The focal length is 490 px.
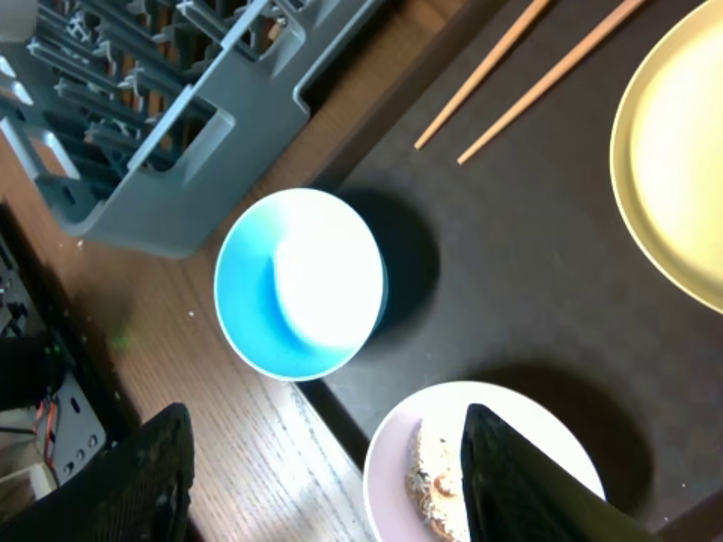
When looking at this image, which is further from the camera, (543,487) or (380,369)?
(380,369)

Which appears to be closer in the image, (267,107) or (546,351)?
(546,351)

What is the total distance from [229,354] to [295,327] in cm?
6.6

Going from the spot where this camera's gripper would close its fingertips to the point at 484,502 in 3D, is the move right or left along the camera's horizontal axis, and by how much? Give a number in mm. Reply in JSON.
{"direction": "right", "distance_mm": 29}

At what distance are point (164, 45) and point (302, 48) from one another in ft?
0.593

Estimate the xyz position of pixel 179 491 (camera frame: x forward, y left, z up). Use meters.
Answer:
(0.085, 0.033, -0.040)

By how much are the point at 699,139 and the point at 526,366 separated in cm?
15.2

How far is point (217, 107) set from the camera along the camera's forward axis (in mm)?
299

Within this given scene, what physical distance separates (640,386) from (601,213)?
3.82 inches

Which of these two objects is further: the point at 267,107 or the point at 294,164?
the point at 294,164

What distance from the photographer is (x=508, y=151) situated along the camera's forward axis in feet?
1.012

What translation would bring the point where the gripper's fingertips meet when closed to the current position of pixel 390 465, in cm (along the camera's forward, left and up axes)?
(20.1, -2.5, -8.2)

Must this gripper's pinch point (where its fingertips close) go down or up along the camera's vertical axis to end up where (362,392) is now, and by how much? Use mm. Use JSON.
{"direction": "down", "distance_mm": 47}

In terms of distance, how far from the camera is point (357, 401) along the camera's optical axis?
331mm

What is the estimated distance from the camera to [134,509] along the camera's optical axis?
0.219 ft

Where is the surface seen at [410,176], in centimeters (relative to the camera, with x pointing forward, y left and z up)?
(33.0, -3.2, 6.3)

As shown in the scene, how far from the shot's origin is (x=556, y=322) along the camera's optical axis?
11.49 inches

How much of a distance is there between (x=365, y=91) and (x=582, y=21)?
0.457ft

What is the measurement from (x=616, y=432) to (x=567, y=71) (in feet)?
0.685

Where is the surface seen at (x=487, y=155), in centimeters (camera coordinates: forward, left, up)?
(31.3, -7.8, 7.2)

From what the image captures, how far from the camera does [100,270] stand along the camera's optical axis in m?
0.433

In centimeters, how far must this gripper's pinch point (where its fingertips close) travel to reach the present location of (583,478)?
20.1

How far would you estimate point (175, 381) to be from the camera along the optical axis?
393mm

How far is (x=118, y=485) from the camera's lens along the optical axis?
62 millimetres

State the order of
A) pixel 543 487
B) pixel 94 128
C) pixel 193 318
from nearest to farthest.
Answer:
pixel 543 487, pixel 94 128, pixel 193 318

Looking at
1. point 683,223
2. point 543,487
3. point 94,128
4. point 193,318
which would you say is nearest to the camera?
point 543,487

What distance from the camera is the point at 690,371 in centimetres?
26.8
